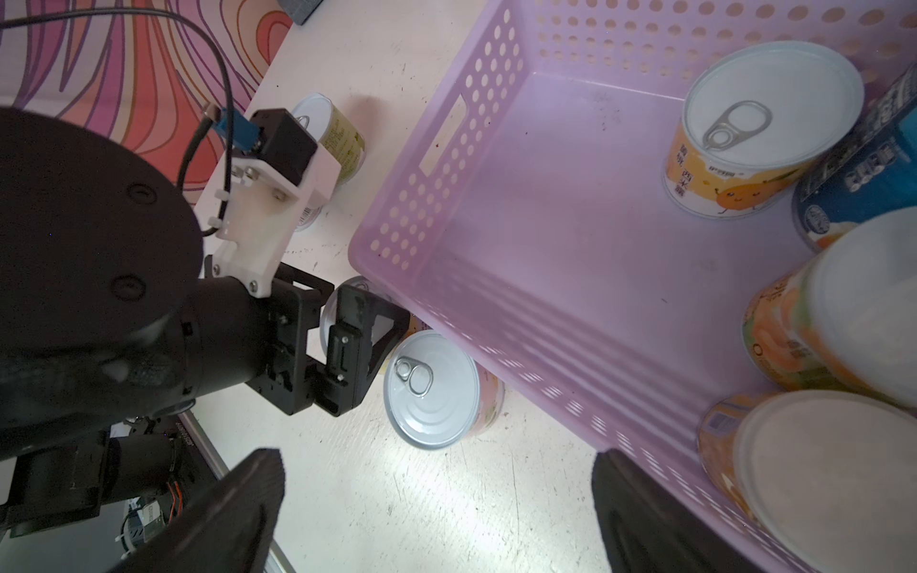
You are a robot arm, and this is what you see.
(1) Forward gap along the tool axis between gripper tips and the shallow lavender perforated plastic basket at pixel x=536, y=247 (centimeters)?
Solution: 20.5
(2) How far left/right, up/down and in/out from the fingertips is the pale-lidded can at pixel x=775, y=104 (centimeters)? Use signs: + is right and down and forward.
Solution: (18.8, -9.2, 14.5)
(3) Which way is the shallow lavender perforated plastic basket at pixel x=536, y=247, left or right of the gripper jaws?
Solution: right
